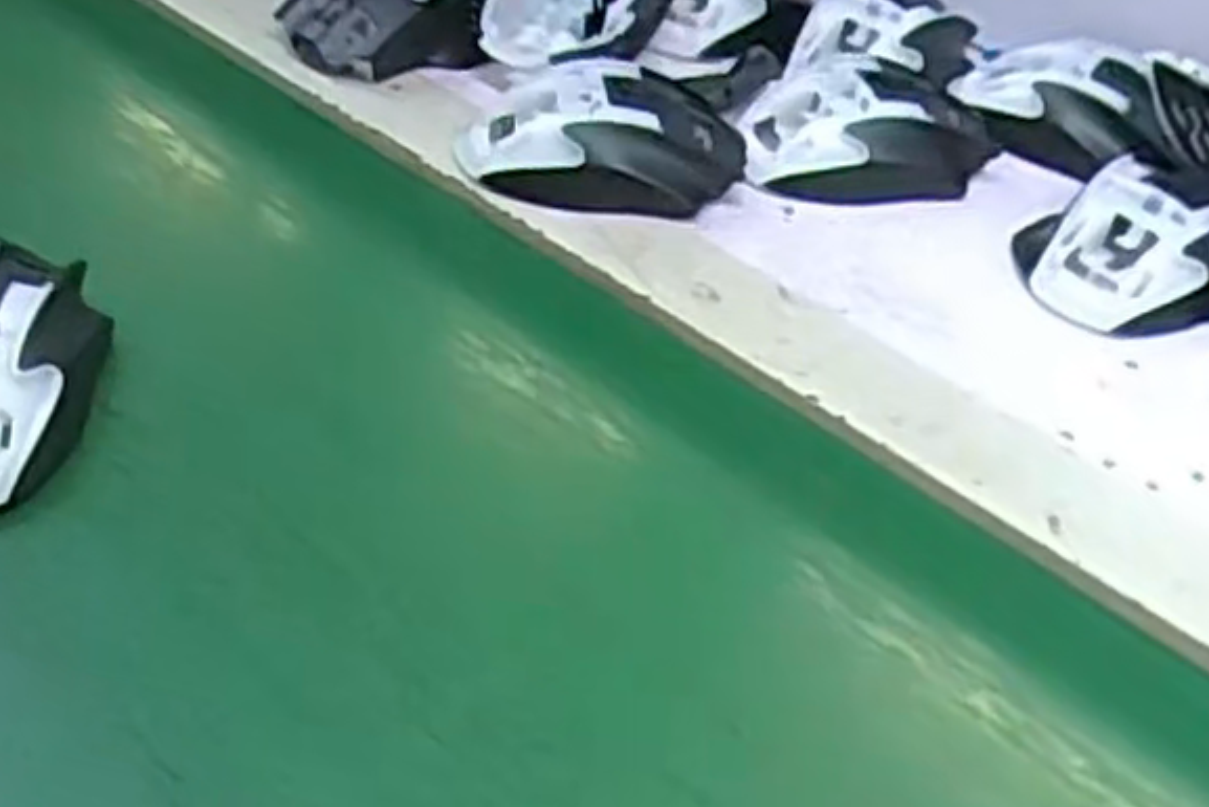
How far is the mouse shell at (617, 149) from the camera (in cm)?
58.9
